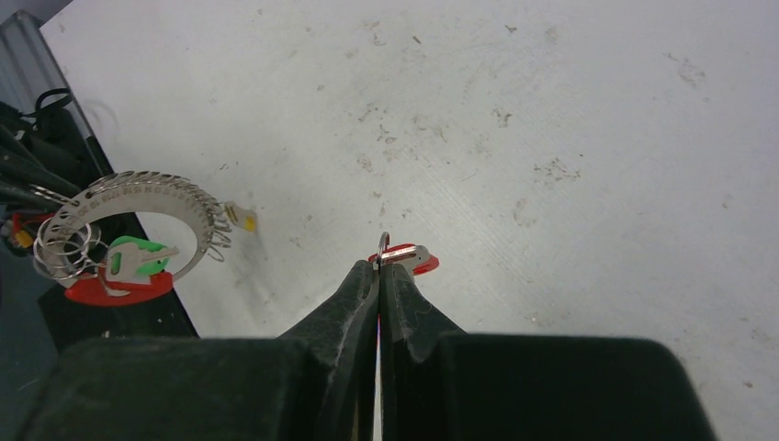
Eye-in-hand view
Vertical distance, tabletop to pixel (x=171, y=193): 4.9 inches
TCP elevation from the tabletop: 7.9 inches
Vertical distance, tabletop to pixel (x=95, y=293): 5.7 inches
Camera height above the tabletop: 13.6 inches
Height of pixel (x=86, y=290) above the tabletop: 5.9 inches
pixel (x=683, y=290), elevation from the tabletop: 0.0 inches
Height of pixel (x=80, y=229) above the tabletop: 6.5 inches
